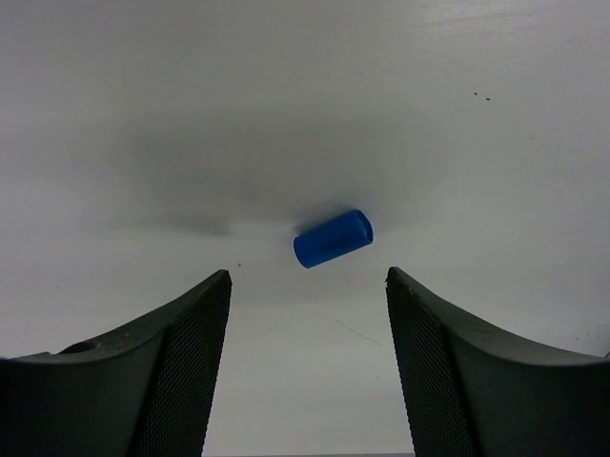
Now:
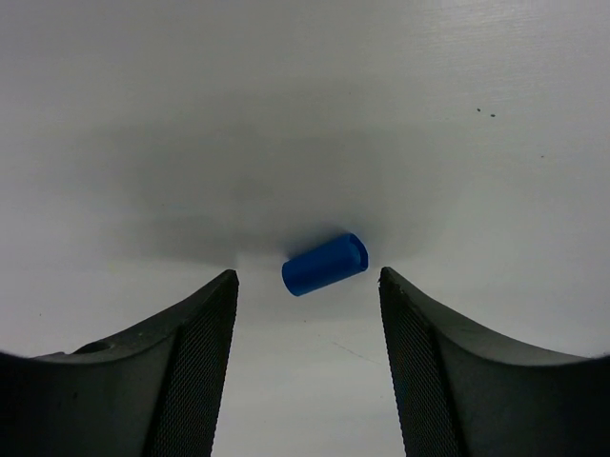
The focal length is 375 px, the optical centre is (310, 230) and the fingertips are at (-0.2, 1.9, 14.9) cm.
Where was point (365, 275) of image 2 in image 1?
[370, 248]
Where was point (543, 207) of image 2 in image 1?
[534, 187]
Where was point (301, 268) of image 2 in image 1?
[311, 242]
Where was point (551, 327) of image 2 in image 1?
[539, 309]
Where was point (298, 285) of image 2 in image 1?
[309, 257]
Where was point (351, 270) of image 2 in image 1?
[358, 243]
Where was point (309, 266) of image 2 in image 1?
[319, 240]
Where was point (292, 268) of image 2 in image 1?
[302, 243]
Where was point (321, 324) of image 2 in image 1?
[326, 299]
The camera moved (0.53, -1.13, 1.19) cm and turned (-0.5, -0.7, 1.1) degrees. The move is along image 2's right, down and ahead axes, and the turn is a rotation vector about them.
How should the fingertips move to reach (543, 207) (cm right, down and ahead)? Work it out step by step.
Match in image 1: (534, 187)
Lens distortion: small
Corrected for the turn = (534, 187) rotated by (0.5, 0.7, -1.1) degrees = (540, 179)
Shift in y = 179 - 207 = -28 px
Pixels from centre = 179 - 230 = -51 px
Depth = (focal length * move down - pixels from centre * move ahead) / shift = (375 * (-1.13) - (-51) * 1.19) / (-28) = (-423.75 - (-60.69)) / (-28) = -363.06 / (-28) = 13.0 cm
Right of the camera = (x - centre x) * depth / focal length = (543 - 310) * 13.0 / 375 = 8.1 cm
Down from the camera = (y - centre y) * depth / focal length = (207 - 230) * 13.0 / 375 = -0.8 cm
Offset = (right, down, depth) - fingertips = (8.1, -0.8, 13.0) - (-0.2, 1.9, 14.9) = (8.3, -2.7, -1.9) cm
If I closed now, would that point be between the fingertips? no
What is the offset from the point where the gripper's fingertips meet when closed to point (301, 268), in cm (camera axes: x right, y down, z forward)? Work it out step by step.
Match in image 1: (311, 242)
Lens distortion: small
Corrected for the turn = (311, 242) rotated by (0.5, 0.7, -1.1) degrees = (316, 239)
Shift in y = 239 - 268 = -29 px
Pixels from centre = 239 - 230 = 9 px
Depth = (focal length * move down - pixels from centre * move ahead) / shift = (375 * (-1.13) - 9 * 1.19) / (-29) = (-423.75 - 10.71) / (-29) = -434.46 / (-29) = 15.0 cm
Right of the camera = (x - centre x) * depth / focal length = (301 - 310) * 15.0 / 375 = -0.4 cm
Down from the camera = (y - centre y) * depth / focal length = (268 - 230) * 15.0 / 375 = 1.5 cm
Offset = (right, down, depth) - fingertips = (-0.4, 1.5, 15.0) - (-0.2, 1.9, 14.9) = (-0.2, -0.4, 0.1) cm
If I closed now, would that point be between the fingertips? yes
